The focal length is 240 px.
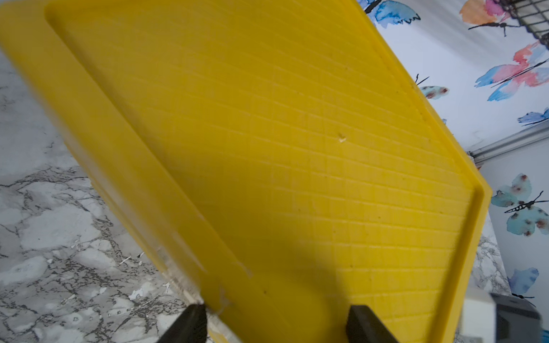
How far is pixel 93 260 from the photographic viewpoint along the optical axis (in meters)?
0.241

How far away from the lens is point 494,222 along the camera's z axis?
0.643 metres

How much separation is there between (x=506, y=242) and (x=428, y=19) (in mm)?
590

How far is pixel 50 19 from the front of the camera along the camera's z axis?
0.084 metres

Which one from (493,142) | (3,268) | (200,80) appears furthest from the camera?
(493,142)

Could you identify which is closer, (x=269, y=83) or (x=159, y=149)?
(x=159, y=149)

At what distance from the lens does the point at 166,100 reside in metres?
0.092

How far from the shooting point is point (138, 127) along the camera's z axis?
8.4 centimetres

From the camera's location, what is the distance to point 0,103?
249 mm

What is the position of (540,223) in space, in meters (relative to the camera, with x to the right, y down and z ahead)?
(0.636, 0.116, 0.566)

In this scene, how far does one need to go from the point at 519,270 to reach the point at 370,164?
753mm

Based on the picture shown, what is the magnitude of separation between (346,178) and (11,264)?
0.296 meters

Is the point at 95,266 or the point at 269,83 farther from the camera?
the point at 95,266

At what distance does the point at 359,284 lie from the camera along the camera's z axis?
0.335 feet

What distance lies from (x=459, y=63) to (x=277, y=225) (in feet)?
1.679

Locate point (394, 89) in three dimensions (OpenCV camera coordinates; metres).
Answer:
(0.082, -0.052, 0.165)

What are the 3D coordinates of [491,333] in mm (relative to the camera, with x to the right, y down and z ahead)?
(159, 111, 171)

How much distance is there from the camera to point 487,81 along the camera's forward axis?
469 mm

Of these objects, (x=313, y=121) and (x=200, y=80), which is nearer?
(x=200, y=80)

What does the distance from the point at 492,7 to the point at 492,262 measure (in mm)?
511

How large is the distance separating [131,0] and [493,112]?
28.08 inches

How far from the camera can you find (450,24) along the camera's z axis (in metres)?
0.372

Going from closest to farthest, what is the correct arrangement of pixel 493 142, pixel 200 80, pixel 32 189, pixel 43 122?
pixel 200 80
pixel 32 189
pixel 43 122
pixel 493 142
